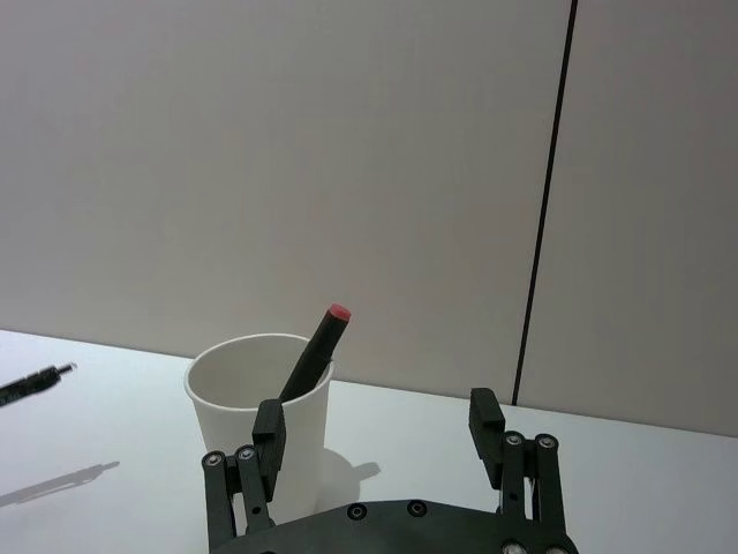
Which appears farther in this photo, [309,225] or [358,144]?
[309,225]

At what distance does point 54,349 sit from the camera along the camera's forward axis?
1.594ft

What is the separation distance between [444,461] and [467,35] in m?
0.318

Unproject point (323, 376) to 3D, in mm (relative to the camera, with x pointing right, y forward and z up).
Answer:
(-26, 279, -61)

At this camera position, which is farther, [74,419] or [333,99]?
[74,419]

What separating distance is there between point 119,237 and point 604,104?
17.54 inches

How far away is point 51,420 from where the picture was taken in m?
0.386

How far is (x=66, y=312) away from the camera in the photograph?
0.507 m

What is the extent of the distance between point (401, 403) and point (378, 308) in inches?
3.61

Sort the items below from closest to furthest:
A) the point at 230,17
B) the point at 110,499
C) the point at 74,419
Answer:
1. the point at 110,499
2. the point at 230,17
3. the point at 74,419

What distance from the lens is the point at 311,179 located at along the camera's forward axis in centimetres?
38.7

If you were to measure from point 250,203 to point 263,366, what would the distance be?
0.165 meters

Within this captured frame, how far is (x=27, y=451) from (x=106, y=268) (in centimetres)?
18.8

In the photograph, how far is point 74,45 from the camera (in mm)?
391

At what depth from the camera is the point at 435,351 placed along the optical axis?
42.0 cm

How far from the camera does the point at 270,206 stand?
40.5 centimetres

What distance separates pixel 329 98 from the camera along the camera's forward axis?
1.180 feet

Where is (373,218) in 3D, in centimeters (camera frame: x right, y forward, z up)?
(0.6, 38.7, 5.0)

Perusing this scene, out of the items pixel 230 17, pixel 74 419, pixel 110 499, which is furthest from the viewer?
pixel 74 419

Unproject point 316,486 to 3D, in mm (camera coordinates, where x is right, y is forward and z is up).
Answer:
(-32, 293, -135)

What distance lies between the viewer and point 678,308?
351mm

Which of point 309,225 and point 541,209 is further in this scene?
point 309,225

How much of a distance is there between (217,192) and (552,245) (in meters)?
0.293
